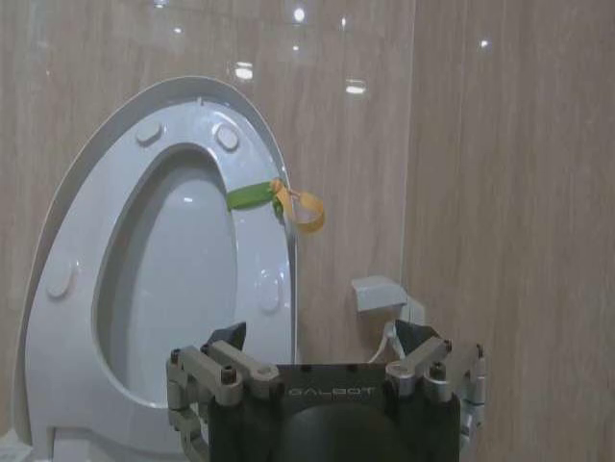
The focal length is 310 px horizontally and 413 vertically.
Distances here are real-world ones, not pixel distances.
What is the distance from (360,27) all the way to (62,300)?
2.619 feet

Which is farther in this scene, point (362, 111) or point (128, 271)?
point (362, 111)

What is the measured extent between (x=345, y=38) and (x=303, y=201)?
0.509 meters

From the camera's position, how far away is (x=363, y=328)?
81.5cm

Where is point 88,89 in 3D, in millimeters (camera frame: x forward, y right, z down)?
(777, -555, -271)

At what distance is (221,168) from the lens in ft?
1.675

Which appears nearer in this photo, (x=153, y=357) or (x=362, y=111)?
(x=153, y=357)

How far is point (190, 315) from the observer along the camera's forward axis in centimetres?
51.1

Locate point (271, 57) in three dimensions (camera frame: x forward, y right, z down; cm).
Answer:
(82.3, -10.2, -35.0)

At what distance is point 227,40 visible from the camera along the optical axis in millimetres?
815

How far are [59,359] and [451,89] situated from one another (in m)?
0.764

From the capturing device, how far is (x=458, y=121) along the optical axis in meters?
0.606

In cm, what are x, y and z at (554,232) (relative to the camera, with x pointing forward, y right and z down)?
(37.0, 29.3, -0.2)

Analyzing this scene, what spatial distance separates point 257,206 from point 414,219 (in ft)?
1.446

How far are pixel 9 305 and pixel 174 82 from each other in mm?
582

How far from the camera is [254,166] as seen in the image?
1.688ft

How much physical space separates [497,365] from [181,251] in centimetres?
51.3

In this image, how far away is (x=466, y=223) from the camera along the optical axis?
1.826 ft

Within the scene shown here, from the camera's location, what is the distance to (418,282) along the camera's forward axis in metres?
0.733

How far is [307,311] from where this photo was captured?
815 mm

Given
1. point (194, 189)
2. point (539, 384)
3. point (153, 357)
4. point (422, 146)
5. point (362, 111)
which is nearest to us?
point (539, 384)

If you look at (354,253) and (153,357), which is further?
(354,253)

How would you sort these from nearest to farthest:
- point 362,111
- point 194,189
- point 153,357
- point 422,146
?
1. point 153,357
2. point 194,189
3. point 422,146
4. point 362,111
